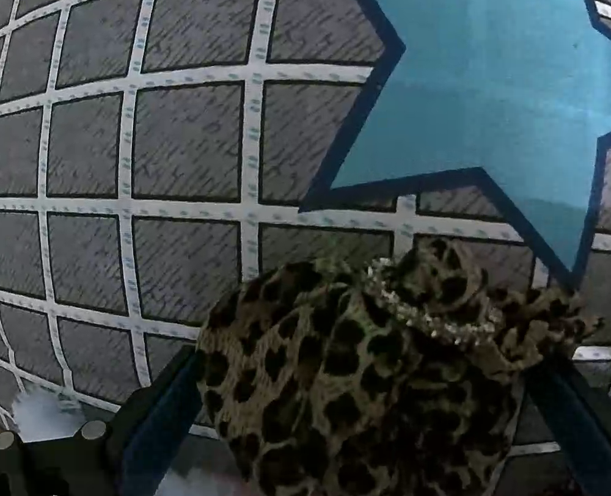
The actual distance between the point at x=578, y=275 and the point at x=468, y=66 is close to 7.5 centimeters.
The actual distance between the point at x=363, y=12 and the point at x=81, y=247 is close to 12.6 centimeters.
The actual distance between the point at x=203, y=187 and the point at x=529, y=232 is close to 10.0 centimeters.
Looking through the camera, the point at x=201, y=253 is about 11.6 centimeters away.
